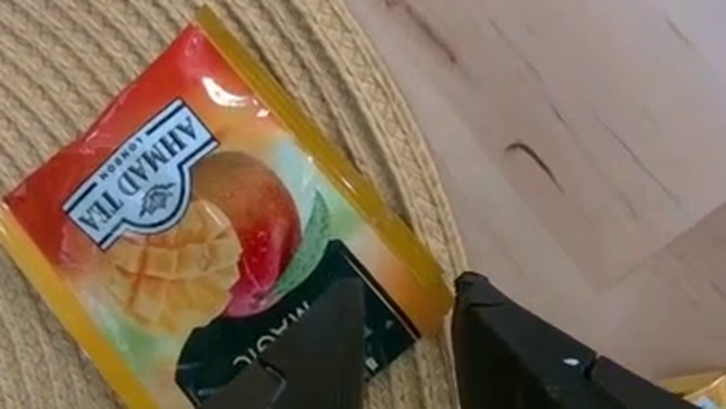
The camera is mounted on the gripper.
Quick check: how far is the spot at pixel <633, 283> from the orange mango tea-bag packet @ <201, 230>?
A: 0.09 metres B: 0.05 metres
A: 0.09 metres
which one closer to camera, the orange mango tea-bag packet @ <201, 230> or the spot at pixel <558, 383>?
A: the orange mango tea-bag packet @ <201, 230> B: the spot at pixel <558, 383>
B: the spot at pixel <558, 383>
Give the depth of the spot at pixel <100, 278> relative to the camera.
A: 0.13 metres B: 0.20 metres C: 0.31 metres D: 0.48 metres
A: 0.13 metres
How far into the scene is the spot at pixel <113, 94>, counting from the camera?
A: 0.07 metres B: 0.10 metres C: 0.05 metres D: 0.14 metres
D: 0.14 metres
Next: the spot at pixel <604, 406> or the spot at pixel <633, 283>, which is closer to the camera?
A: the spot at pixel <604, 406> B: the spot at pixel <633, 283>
A: the spot at pixel <604, 406>
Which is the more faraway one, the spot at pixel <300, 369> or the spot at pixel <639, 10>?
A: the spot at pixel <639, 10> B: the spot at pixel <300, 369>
A: the spot at pixel <639, 10>
